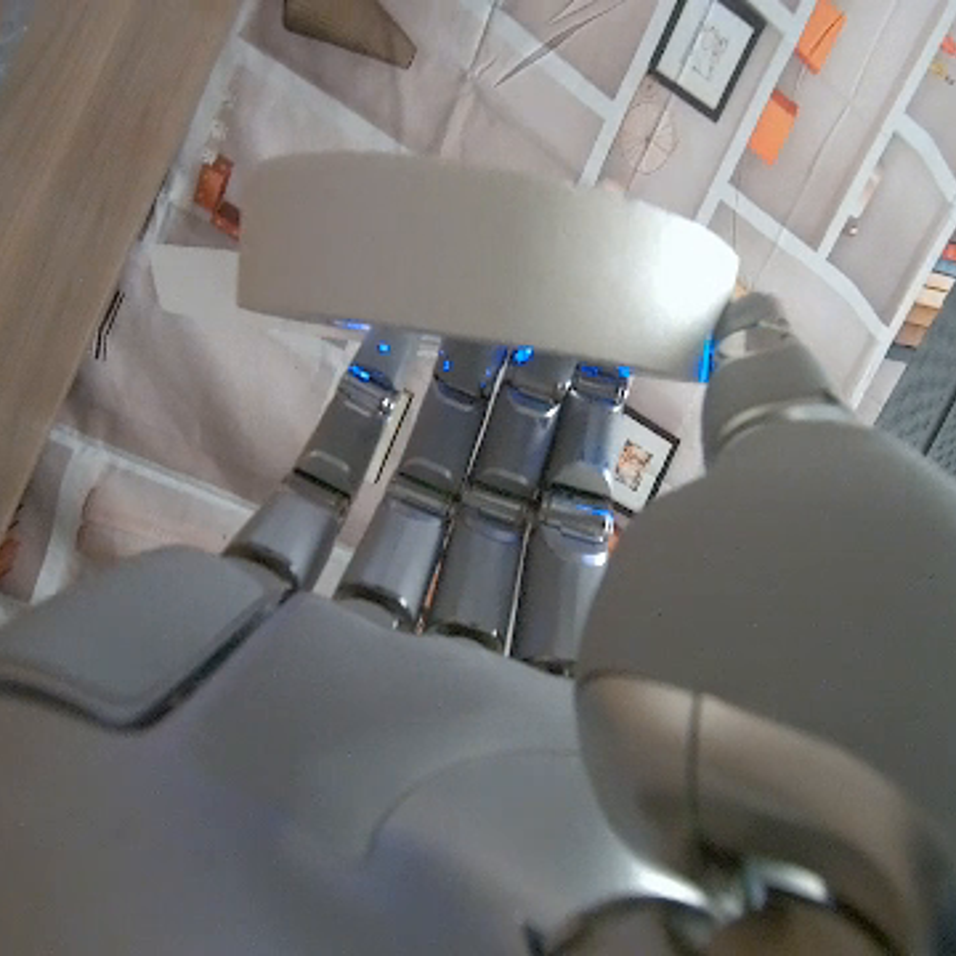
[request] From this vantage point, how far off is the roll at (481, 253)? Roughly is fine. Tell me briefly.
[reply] Depth: 9 cm.
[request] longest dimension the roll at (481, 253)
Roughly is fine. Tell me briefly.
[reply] 9 cm, roughly.
